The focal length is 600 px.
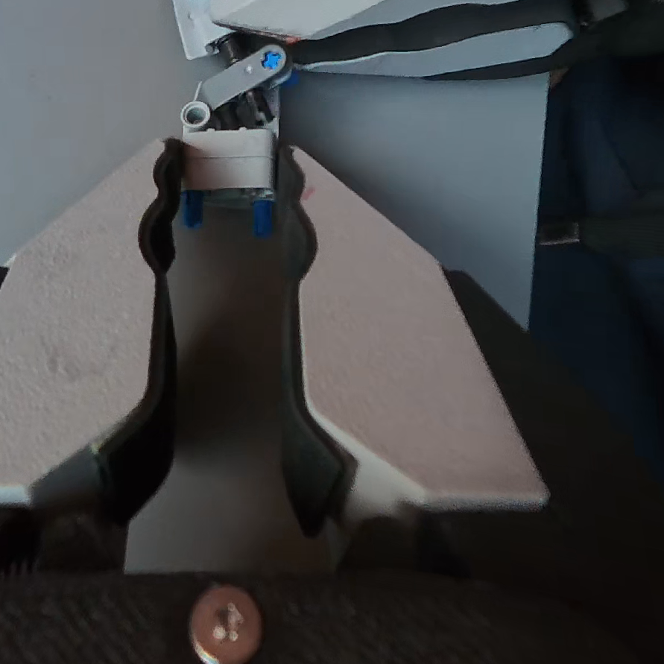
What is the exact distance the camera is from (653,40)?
18.2cm

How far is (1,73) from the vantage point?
0.400 ft

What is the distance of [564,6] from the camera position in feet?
0.52

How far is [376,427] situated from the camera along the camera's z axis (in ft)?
0.25

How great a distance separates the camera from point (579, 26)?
16.5cm

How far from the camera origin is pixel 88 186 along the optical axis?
132mm

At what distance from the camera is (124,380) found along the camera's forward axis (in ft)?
0.25

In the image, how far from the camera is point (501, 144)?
204 mm
